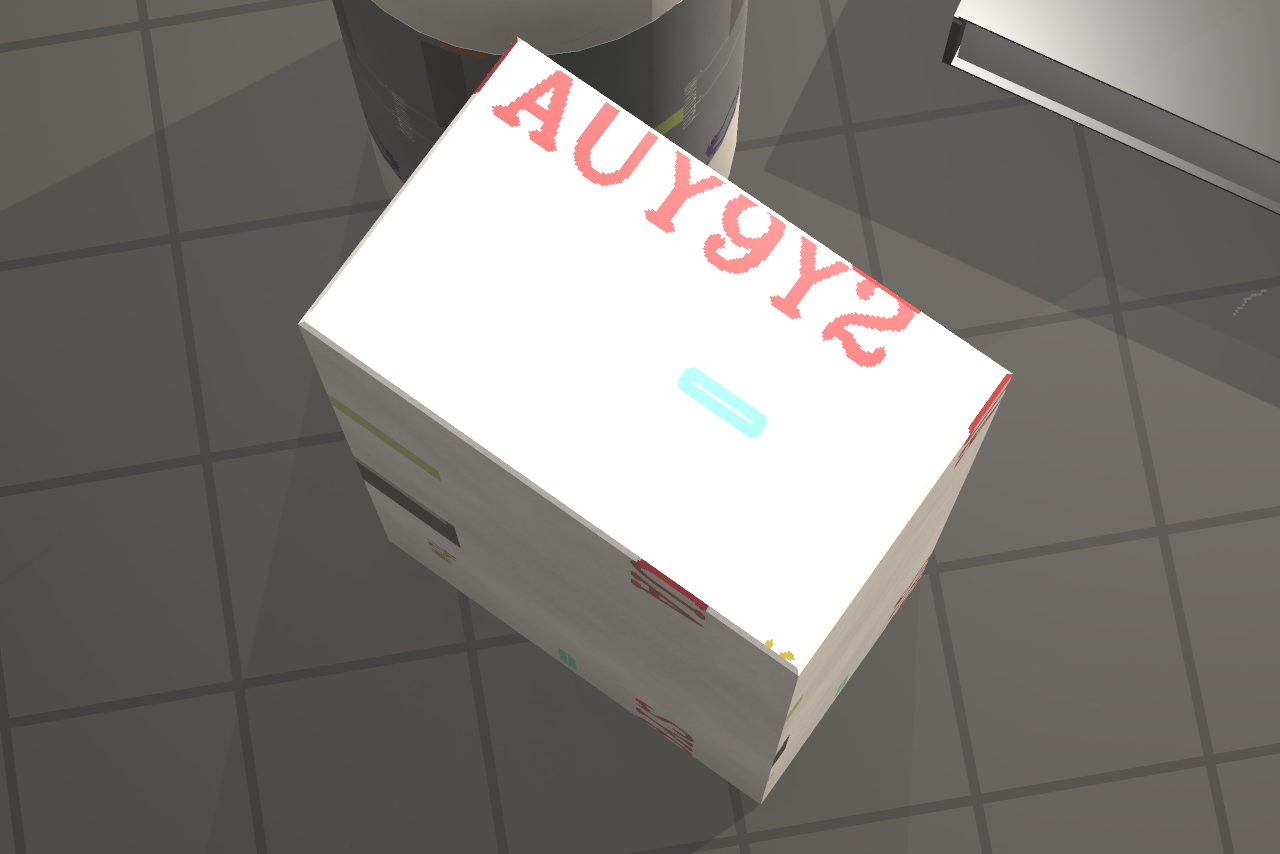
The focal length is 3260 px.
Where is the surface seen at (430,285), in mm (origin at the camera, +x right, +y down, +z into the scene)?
(-32, -21, 490)

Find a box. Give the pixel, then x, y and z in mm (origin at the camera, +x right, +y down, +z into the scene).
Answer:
(646, 416), at (1, -2, 486)

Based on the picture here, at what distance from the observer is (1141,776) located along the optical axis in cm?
64.9

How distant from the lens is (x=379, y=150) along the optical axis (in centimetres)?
63.9

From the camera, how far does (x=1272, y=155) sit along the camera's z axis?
647mm

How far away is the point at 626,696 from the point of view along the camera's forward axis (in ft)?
2.076

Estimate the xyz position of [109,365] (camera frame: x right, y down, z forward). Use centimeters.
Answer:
(-10.9, -1.3, 66.8)

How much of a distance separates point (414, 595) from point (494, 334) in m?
0.177

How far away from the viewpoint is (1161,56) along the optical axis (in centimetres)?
65.2

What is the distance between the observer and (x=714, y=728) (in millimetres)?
590

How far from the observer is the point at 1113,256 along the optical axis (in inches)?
26.47

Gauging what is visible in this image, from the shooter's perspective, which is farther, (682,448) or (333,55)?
(333,55)

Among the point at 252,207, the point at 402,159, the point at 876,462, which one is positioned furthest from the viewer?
the point at 252,207

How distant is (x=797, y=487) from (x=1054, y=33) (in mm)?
200

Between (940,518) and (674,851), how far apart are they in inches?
4.38

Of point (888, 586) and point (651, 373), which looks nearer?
point (651, 373)

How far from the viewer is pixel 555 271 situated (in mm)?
491

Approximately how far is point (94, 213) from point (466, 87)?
0.156 meters
